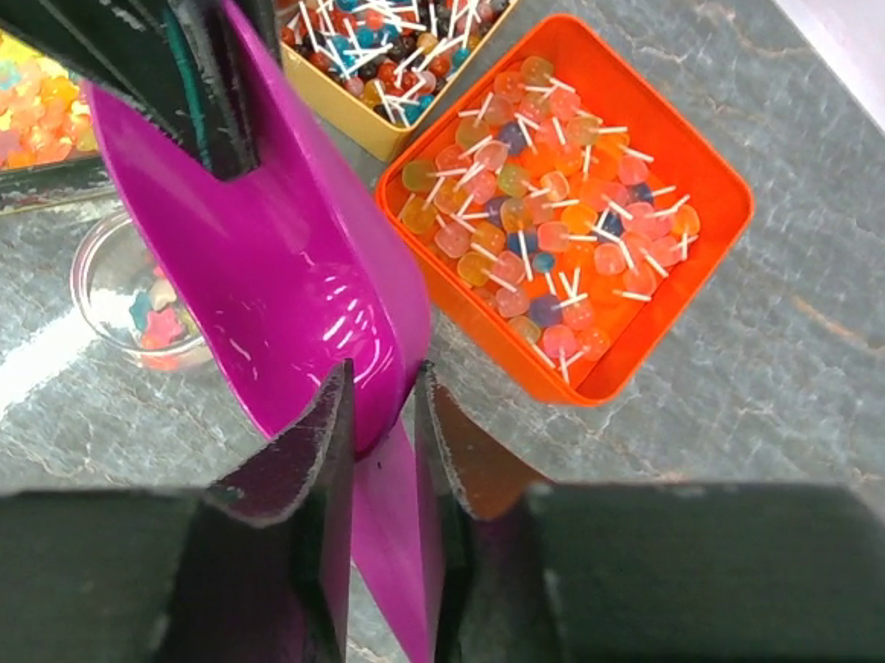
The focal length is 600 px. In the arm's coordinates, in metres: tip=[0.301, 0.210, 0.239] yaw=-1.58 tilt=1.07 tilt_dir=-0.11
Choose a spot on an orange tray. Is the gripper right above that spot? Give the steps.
Orange tray: at (608, 84)
Where the gripper would land: (387, 381)
Offset right in the picture ≈ 0.183 m
Offset up in the picture ≈ 0.208 m
Picture right, in the arm's axes = (cos(yaw), sin(yaw)) = (cos(-1.58), sin(-1.58)) = (-0.009, -1.000)
Picture up, in the arm's axes = (-sin(yaw), cos(yaw)) = (1.000, -0.009)
Move = offset right × picture right + offset up × picture up = 0.183 × (-0.009, -1.000) + 0.208 × (1.000, -0.009) = (0.206, -0.185) m
New position = tip + move = (0.301, 0.210) + (0.206, -0.185) = (0.507, 0.025) m
Length of the move = √(0.206² + (-0.185)²) = 0.277 m
Lined up (within 0.02 m)? 0.277 ≥ 0.02, so no
